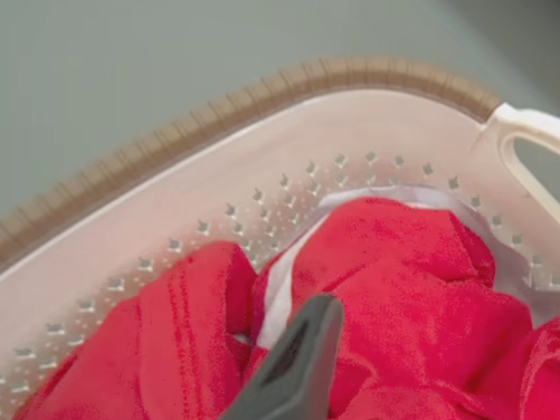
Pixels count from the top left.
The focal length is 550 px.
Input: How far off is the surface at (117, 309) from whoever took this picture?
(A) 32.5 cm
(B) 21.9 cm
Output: B
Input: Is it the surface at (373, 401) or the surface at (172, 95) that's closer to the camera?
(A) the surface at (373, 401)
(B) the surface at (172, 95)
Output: A
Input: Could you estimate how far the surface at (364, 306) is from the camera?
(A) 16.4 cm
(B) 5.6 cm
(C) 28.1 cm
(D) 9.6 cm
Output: A
